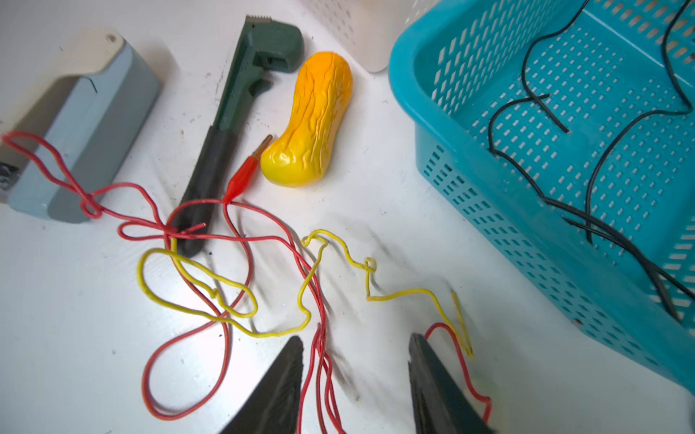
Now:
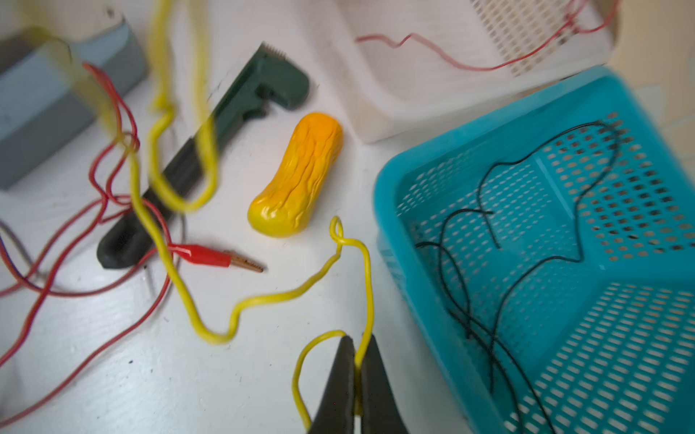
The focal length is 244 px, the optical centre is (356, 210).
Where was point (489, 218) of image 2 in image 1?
[545, 103]
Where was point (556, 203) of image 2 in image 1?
[633, 57]
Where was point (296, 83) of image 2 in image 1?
[288, 38]
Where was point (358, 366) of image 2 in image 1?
on the gripper
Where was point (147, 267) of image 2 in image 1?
[209, 252]
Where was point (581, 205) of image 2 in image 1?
[670, 45]
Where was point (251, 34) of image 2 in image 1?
[236, 16]
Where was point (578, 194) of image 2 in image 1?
[661, 32]
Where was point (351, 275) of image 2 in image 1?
[400, 209]
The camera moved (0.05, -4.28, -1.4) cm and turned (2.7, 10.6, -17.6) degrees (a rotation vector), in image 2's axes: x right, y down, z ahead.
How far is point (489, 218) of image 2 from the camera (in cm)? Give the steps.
In image 1: (545, 103)
Lens distortion: small, but non-square pixels can throw off triangulation
Depth by eye ≈ 29.7 cm
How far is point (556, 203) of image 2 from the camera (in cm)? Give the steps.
In image 1: (633, 57)
Lens distortion: small, but non-square pixels can throw off triangulation
Depth by eye ≈ 33.5 cm
